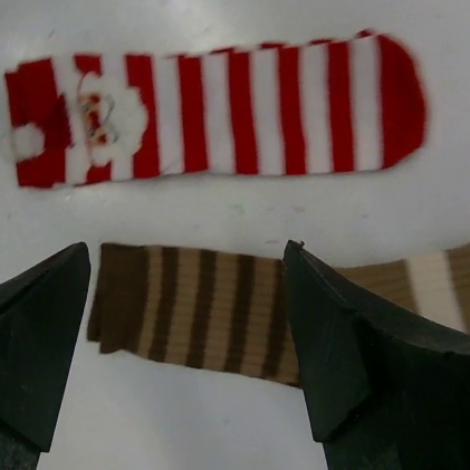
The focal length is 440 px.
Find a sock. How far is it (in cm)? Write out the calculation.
Position in the image: (318, 106)
Opposite edges: (14, 128), (423, 96)
Size in the image = sqrt((423 - 14)**2 + (128 - 96)**2) = 410 px
True size ~ 25.5 cm
Depth = focal length * true size / size in the image = 440 * 25.5 / 410 = 27.4 cm
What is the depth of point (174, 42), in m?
0.285
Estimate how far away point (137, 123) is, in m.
0.274
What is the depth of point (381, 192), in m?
0.281
